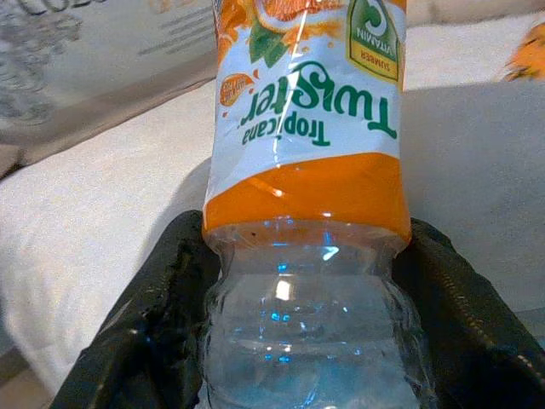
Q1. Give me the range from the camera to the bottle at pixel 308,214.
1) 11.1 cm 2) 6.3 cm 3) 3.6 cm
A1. 2) 6.3 cm

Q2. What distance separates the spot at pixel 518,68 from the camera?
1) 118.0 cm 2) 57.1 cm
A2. 2) 57.1 cm

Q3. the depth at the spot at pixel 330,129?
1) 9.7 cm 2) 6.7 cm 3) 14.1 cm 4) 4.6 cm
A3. 2) 6.7 cm

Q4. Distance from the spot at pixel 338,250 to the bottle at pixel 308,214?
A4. 0.9 cm

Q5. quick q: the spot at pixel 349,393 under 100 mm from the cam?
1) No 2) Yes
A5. 2) Yes

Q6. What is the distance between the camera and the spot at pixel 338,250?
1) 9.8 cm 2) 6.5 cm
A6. 2) 6.5 cm

